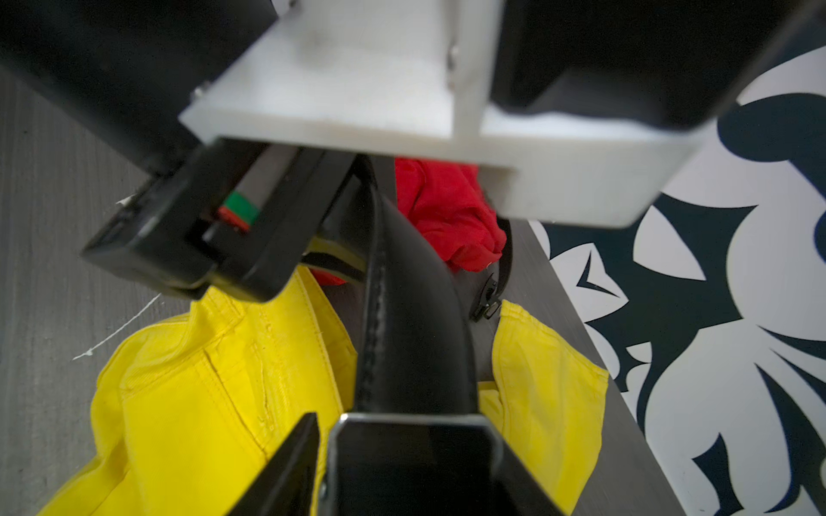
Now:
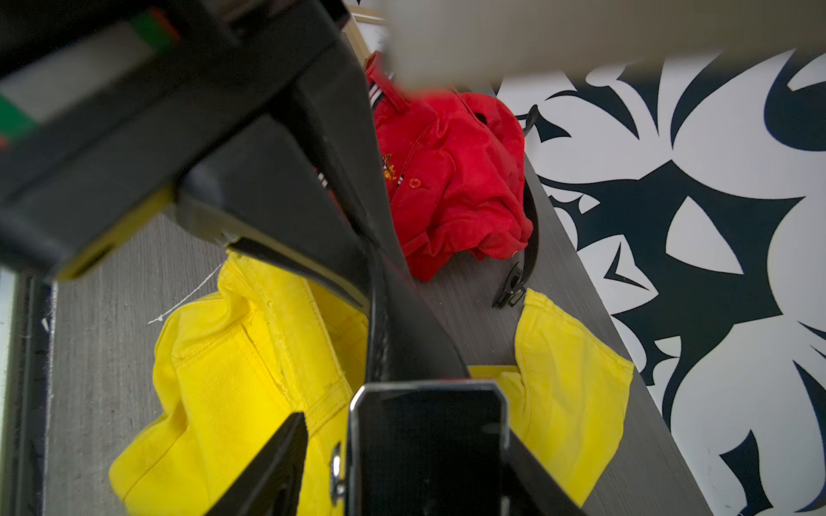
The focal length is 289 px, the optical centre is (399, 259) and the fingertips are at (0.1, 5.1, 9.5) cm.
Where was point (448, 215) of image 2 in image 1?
[420, 228]
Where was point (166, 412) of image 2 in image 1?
[100, 456]
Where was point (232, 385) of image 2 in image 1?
[188, 422]
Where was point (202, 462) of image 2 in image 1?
out of view
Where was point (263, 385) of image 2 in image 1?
[226, 422]
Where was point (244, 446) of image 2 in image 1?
[197, 496]
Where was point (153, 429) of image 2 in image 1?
[81, 480]
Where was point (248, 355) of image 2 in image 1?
[210, 387]
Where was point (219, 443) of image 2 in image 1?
[166, 493]
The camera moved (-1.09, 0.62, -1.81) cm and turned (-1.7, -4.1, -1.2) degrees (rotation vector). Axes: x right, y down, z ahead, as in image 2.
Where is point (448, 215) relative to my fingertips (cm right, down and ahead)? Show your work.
Match in image 1: (420, 228)
Lens distortion: small
Corrected for the turn = (420, 228) rotated by (1.7, 4.1, 1.2) degrees = (442, 220)
Parallax in x = 442 - 448 = -6 px, too small to triangulate
Estimated depth: about 33.8 cm
Right of the camera: about 5.7 cm
Down from the camera: about -4.8 cm
From the fingertips = (right, down, depth) - fingertips = (5.7, -4.8, 33.8) - (0.1, 5.1, 9.5) = (5.6, -9.9, 24.3) cm
Between the fingers? no
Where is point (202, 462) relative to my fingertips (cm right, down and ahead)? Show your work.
Match in image 1: out of view, so can't triangulate
Estimated depth: about 22.2 cm
Right of the camera: about -15.1 cm
Down from the camera: about 14.5 cm
From the fingertips = (right, down, depth) - fingertips = (-15.1, 14.5, 22.2) - (0.1, 5.1, 9.5) = (-15.2, 9.4, 12.7) cm
Between the fingers? no
